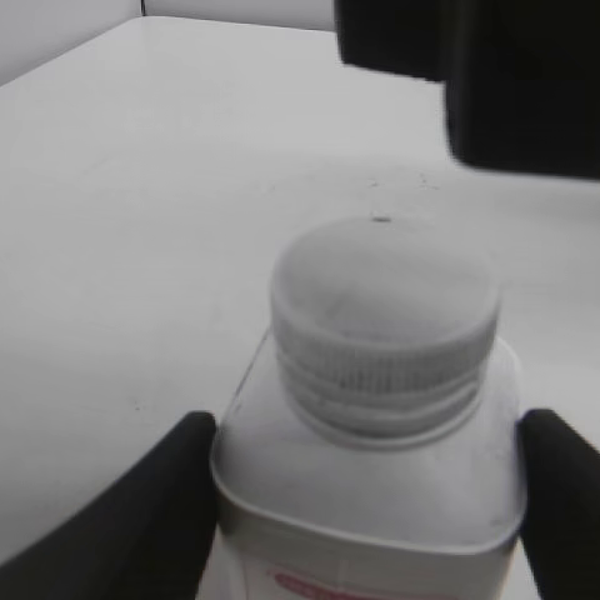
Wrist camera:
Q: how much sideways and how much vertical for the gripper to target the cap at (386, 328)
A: Right: 0.2 cm; up: 3.5 cm.
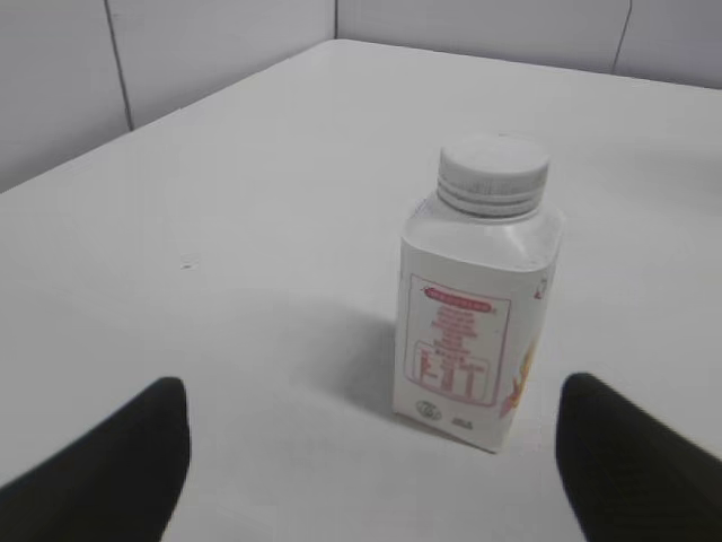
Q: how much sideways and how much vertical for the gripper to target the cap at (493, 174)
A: Right: 4.1 cm; up: 3.3 cm.
